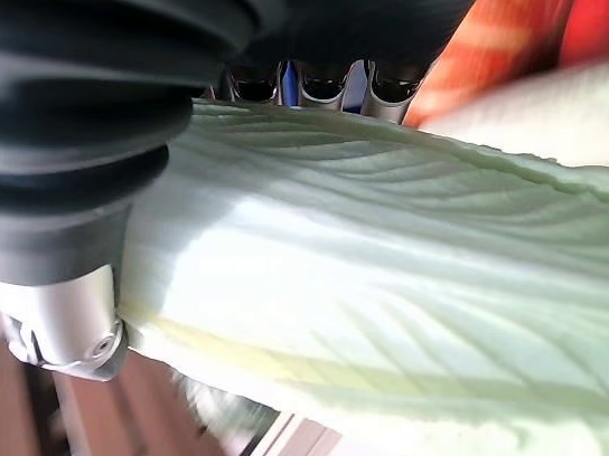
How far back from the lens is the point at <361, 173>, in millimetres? 100
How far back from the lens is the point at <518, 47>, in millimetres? 338
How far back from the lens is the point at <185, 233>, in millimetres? 88
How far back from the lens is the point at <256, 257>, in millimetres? 86
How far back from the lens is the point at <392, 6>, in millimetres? 74
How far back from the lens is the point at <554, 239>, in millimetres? 94
